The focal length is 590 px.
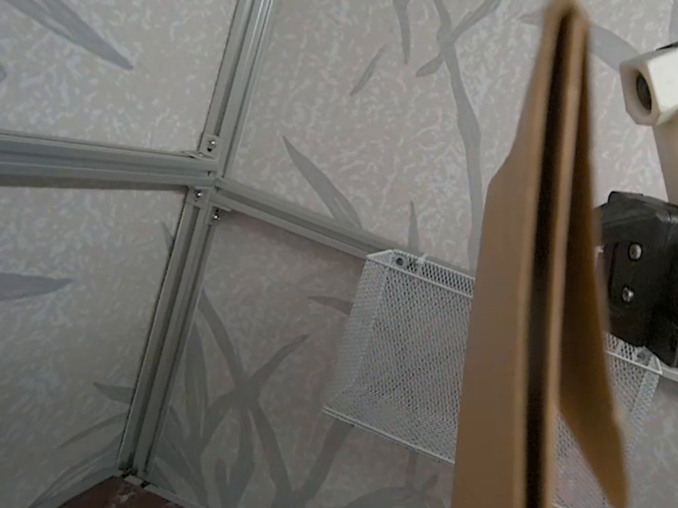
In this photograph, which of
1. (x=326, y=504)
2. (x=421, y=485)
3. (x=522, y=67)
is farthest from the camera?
(x=326, y=504)

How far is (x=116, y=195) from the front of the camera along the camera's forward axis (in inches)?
30.52

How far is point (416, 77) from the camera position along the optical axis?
76.4cm

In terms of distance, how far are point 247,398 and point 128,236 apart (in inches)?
9.94

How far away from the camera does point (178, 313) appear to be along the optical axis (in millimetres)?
900

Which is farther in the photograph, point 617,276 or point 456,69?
point 456,69

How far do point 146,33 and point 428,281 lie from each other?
0.40 m

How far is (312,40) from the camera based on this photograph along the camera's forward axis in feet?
2.68

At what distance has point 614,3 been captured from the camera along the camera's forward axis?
654 millimetres

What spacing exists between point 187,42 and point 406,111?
0.26 m

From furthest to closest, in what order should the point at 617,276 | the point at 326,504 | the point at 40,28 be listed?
the point at 326,504 > the point at 40,28 > the point at 617,276

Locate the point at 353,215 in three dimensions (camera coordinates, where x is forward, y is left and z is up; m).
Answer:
(0.813, -0.028, 0.048)

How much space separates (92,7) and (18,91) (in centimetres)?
10.1

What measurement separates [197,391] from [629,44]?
726mm

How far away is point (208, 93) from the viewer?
0.84 metres

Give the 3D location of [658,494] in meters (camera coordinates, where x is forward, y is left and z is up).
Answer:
(0.663, -0.394, -0.285)

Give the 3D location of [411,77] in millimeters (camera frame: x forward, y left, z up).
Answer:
(767, -98, 212)

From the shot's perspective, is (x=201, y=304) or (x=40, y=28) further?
(x=201, y=304)

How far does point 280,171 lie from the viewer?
33.44 inches

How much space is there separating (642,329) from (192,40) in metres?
0.66

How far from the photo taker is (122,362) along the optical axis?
0.88 meters

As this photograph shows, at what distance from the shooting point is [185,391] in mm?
928
